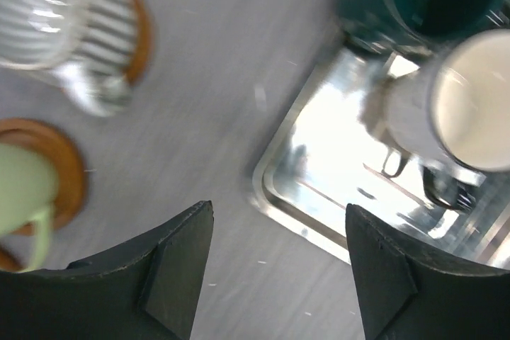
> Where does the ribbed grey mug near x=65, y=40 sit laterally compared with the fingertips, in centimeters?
14.0 cm to the left.
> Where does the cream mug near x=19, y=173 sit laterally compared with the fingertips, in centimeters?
20.4 cm to the left.
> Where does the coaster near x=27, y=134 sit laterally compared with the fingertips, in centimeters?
22.9 cm to the left.
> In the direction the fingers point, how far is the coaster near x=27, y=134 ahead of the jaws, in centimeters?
12.0 cm.
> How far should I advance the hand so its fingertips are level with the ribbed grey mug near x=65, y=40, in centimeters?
11.0 cm.
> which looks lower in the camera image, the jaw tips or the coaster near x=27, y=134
The jaw tips.
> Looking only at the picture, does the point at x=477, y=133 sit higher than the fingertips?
Yes.
